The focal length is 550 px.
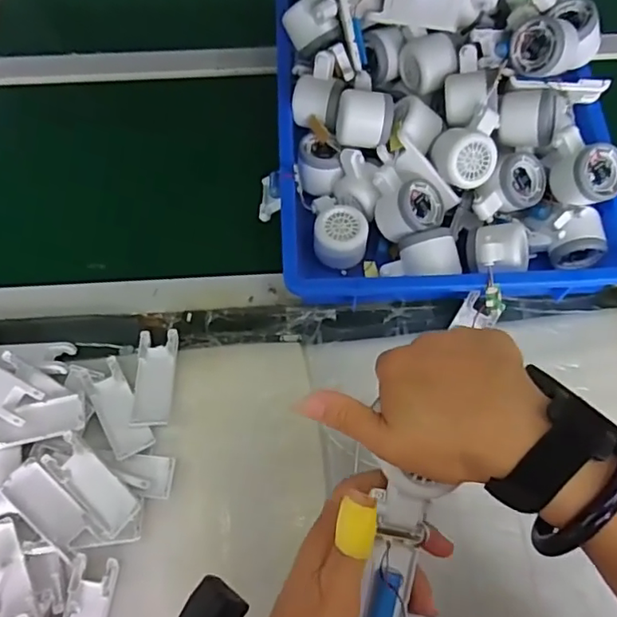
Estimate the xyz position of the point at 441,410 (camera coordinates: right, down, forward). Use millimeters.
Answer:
(68, 52, 278)

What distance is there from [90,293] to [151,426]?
18.1cm

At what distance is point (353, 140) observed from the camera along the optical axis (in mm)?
603

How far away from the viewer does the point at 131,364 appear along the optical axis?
580 millimetres

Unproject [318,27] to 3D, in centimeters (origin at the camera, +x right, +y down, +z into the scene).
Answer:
(1.2, -32.1, 64.3)

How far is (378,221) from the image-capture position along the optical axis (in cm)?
61.0

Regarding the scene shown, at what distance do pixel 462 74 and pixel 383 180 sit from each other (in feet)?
0.482

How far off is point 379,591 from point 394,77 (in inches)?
21.79

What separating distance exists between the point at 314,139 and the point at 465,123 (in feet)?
0.549

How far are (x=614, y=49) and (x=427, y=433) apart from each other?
0.768 meters

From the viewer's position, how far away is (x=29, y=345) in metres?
0.581

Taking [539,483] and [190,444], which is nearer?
[539,483]

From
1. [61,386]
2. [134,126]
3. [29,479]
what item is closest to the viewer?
[29,479]

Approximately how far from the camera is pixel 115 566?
503 mm

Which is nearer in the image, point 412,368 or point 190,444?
point 412,368

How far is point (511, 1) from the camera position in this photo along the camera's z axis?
2.076ft

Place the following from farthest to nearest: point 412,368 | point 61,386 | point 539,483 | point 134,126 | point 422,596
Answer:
point 134,126, point 61,386, point 422,596, point 412,368, point 539,483

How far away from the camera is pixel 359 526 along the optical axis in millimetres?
297

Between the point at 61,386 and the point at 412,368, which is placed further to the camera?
the point at 61,386

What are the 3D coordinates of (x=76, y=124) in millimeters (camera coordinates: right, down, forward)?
(-312, -247, 765)

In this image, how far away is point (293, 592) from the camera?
0.306 metres

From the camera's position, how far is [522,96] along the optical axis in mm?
599

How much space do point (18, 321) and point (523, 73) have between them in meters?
0.611
